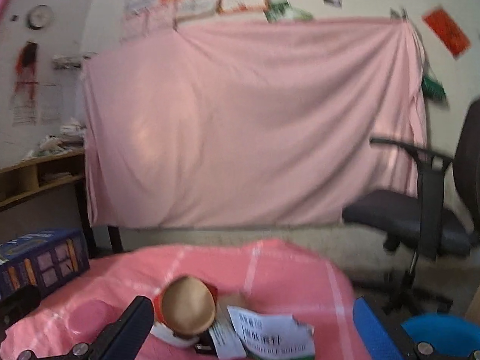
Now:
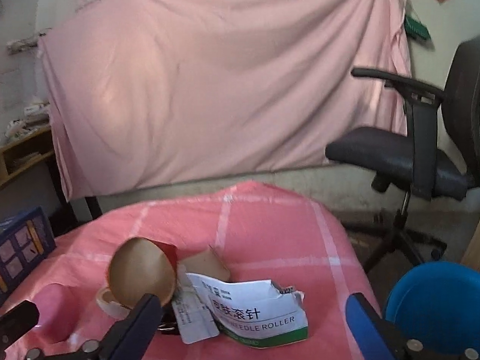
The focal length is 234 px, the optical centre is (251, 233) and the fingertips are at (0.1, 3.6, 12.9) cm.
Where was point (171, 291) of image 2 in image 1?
[210, 320]
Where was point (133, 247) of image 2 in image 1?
[184, 284]
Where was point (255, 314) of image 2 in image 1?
[277, 340]
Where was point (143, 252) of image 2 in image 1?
[191, 288]
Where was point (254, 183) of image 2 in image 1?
[278, 241]
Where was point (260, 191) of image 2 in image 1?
[282, 249]
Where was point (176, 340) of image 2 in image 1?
[211, 358]
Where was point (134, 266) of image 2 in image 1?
[183, 298]
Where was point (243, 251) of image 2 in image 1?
[266, 296]
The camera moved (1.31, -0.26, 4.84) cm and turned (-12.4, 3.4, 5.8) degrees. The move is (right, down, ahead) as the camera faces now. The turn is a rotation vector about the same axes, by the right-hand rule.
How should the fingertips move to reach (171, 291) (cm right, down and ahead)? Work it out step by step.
Match in image 1: (210, 320)
Lens distortion: too large to triangulate
Depth by eye: about 14.6 cm
Right of the camera: about -5.3 cm
Down from the camera: about 3.9 cm
Offset = (right, down, depth) - fingertips = (-5.3, 3.9, 14.6) - (0.1, 3.6, 12.9) = (-5.4, 0.3, 1.7) cm
Between the fingers? no
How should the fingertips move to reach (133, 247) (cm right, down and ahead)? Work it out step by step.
Match in image 1: (184, 284)
Lens distortion: too large to triangulate
Depth by eye: about 14.7 cm
Right of the camera: about -8.1 cm
Down from the camera: about 1.0 cm
Offset = (right, down, depth) - fingertips = (-8.1, 1.0, 14.7) - (0.1, 3.6, 12.9) = (-8.2, -2.6, 1.8) cm
Between the fingers? no
